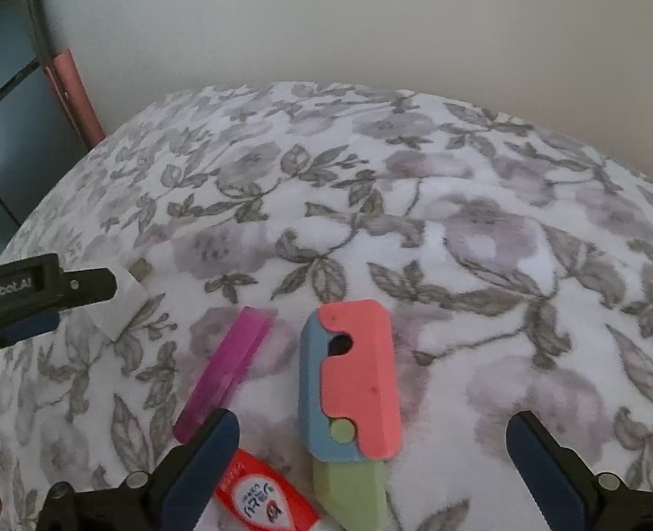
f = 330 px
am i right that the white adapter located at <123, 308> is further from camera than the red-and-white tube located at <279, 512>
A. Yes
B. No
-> A. Yes
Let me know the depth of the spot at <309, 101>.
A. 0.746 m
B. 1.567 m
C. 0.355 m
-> C. 0.355 m
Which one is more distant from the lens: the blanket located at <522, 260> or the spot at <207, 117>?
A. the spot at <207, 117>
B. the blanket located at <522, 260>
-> A. the spot at <207, 117>
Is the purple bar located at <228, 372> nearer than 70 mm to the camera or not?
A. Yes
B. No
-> B. No
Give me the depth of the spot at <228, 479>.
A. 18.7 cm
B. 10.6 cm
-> B. 10.6 cm
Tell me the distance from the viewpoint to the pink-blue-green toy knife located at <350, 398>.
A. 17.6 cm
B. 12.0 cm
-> B. 12.0 cm
